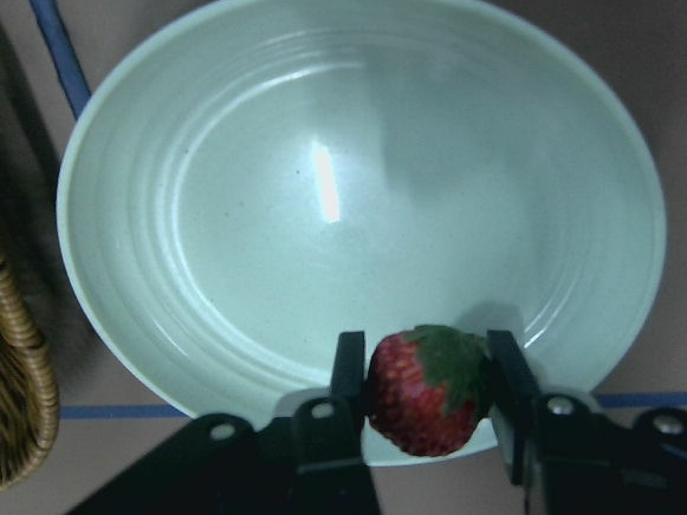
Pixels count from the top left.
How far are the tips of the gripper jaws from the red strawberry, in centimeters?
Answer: Close to 2.2 cm.
